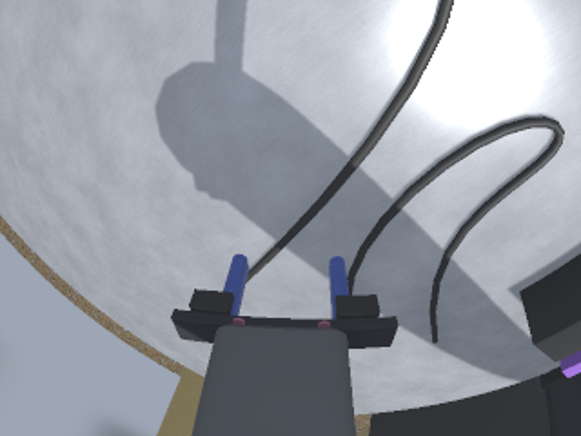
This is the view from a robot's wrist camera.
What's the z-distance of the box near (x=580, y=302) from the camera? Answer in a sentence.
In camera coordinates, the box near (x=580, y=302) has a depth of 5.6 in.
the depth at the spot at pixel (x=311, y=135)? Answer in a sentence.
The camera sees the spot at pixel (x=311, y=135) at a depth of 6.1 in.
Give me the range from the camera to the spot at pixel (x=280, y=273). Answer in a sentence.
The spot at pixel (x=280, y=273) sits 9.5 in from the camera.
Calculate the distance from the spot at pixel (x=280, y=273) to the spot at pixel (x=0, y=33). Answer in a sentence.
Going straight from the spot at pixel (x=280, y=273) to the spot at pixel (x=0, y=33) covers 13.2 in.
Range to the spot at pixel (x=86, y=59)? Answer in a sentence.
The spot at pixel (x=86, y=59) lies at roughly 6.0 in from the camera.
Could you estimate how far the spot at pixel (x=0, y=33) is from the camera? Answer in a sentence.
The scene depth at the spot at pixel (x=0, y=33) is 5.9 in.
